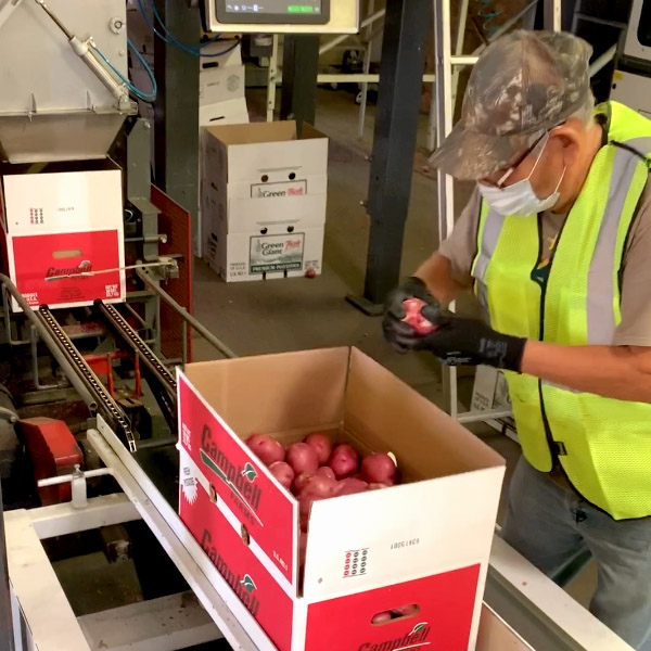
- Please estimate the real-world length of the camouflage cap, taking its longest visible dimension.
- 0.27 metres.
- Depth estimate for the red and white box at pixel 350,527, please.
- 1.69 metres.
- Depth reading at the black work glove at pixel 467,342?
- 1.98 metres.
